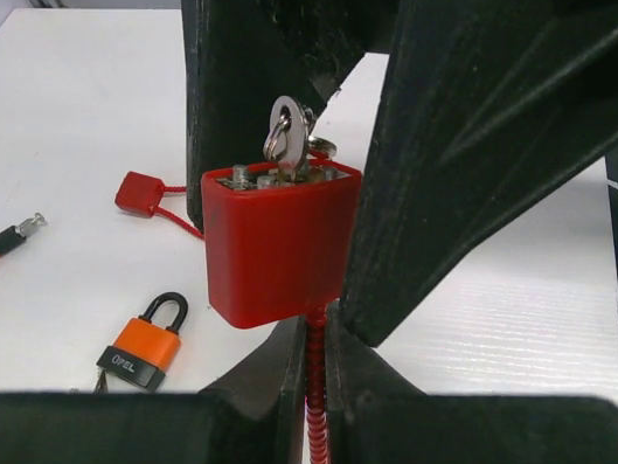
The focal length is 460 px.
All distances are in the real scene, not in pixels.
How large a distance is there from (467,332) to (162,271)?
0.242 meters

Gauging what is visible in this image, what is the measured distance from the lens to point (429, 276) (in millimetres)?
84

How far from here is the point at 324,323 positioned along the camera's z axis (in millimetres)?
116

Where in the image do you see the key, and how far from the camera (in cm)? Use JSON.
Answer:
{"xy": [285, 130], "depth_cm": 9.6}

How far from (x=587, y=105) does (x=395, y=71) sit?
0.159ft

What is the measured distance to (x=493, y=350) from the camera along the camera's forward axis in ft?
0.986

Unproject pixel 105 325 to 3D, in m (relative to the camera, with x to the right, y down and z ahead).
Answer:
(-0.159, 0.073, 0.357)

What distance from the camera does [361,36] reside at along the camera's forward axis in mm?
141

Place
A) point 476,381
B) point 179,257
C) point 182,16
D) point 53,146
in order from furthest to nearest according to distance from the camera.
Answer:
point 53,146 → point 179,257 → point 476,381 → point 182,16

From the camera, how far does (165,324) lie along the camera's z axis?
1.142ft

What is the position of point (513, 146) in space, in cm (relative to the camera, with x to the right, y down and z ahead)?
(3.9, -1.6, 8.6)

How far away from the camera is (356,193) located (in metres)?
0.098

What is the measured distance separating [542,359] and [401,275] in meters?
0.267

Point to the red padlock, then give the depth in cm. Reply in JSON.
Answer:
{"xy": [280, 246], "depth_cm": 9.1}

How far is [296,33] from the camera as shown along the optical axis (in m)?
0.124

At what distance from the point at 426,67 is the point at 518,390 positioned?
0.281 metres

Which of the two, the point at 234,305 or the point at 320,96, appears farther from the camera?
the point at 320,96

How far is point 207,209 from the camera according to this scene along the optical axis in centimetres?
9.1

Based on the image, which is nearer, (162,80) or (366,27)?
(366,27)
